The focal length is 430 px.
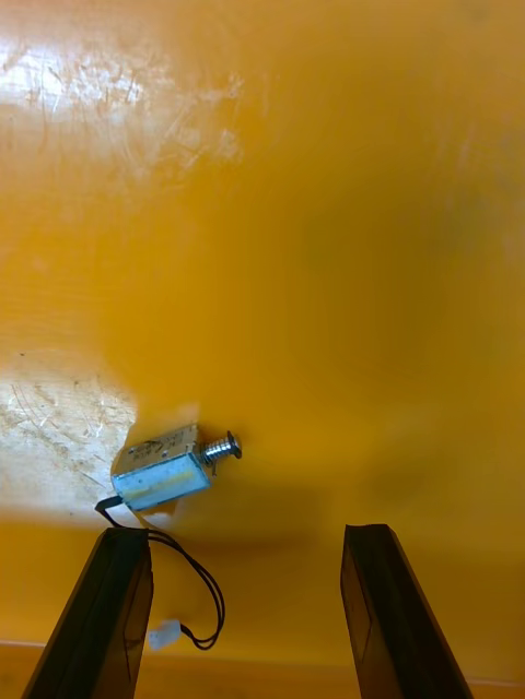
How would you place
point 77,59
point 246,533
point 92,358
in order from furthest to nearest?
point 246,533, point 92,358, point 77,59

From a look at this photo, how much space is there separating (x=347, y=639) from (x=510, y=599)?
4.8 cm

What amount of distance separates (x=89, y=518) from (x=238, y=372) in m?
0.057

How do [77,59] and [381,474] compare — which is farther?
[381,474]

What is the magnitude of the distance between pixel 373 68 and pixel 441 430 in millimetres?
76

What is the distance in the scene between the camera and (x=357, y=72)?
71 millimetres

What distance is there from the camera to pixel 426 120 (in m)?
0.074

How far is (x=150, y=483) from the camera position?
0.093m

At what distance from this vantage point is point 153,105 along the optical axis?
7.2cm

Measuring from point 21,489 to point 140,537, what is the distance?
0.035m

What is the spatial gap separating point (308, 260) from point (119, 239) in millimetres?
36

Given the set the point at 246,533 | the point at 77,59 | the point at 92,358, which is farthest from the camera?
the point at 246,533

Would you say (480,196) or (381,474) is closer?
(480,196)

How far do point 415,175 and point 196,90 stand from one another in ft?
0.135

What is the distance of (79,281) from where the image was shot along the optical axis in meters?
0.084

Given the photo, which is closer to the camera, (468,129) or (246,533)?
(468,129)

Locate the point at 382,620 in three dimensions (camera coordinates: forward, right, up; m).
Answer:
(0.076, 0.023, -0.050)

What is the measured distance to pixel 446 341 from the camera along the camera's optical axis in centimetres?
9.0

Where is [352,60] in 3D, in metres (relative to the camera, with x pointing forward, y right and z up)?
(0.070, 0.017, 0.046)

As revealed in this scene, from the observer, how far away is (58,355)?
91 mm

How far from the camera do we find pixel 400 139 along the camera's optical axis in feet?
0.246

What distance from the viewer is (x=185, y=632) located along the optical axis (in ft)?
0.412

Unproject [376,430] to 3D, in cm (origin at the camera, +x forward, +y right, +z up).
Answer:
(9.9, 2.9, -2.1)
